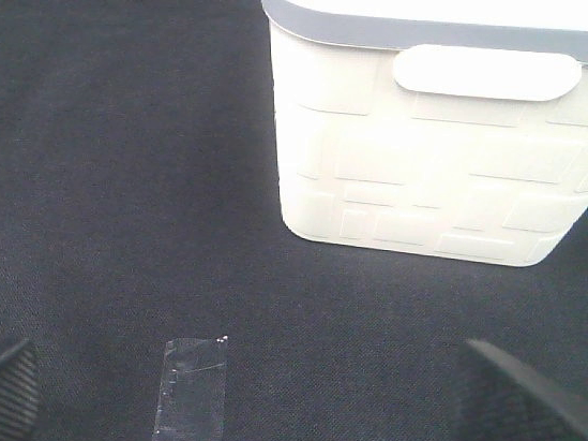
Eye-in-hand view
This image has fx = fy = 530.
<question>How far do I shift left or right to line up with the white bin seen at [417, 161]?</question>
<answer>Right 11.1 centimetres</answer>
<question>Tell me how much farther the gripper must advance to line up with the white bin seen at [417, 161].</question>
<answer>22.4 centimetres</answer>
